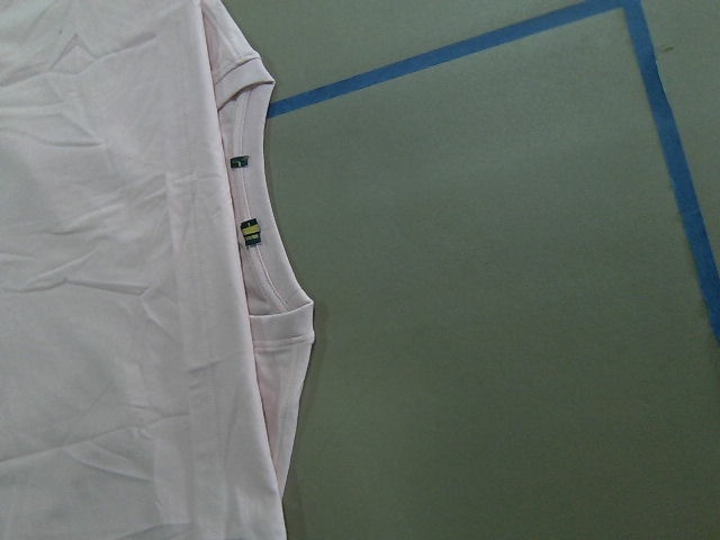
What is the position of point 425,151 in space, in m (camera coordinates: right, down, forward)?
(0.040, -0.072, 0.321)

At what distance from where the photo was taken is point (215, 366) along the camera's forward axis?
34.2 centimetres

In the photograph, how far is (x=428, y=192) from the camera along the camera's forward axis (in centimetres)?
31.8

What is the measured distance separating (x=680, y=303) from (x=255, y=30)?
0.317 m

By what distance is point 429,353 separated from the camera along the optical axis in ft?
1.009

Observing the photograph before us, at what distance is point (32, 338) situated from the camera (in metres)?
0.390

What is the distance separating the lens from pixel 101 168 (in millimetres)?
386

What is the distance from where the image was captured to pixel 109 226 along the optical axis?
0.379 meters

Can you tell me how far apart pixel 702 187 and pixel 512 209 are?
0.321 feet

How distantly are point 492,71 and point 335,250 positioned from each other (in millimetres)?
145

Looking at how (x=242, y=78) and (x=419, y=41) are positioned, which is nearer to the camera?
(x=419, y=41)

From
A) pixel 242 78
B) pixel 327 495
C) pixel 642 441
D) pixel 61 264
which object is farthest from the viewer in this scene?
pixel 61 264

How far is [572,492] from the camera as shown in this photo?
0.914 ft

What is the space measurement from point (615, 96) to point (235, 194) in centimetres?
24.2

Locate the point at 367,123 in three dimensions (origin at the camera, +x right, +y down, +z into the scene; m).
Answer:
(0.004, -0.093, 0.333)

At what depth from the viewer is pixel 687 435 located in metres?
0.266

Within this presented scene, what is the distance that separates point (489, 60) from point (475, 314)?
0.154m

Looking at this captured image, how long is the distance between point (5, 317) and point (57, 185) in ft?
0.362

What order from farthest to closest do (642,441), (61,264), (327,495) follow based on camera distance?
1. (61,264)
2. (327,495)
3. (642,441)

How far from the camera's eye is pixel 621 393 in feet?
0.907

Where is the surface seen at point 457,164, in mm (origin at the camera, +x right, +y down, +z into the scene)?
(58, -63, 315)

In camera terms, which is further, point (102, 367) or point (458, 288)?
point (102, 367)

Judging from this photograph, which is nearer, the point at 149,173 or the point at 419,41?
the point at 419,41
